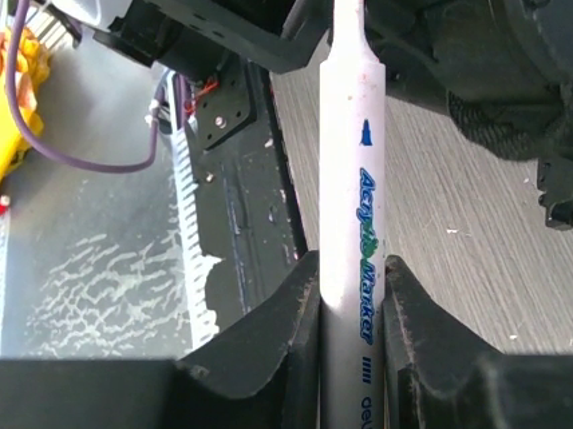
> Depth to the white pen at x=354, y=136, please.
111 mm
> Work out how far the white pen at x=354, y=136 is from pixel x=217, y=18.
70 mm
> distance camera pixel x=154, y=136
632 mm
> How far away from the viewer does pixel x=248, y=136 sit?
533 mm
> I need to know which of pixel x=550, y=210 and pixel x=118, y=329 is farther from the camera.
pixel x=118, y=329
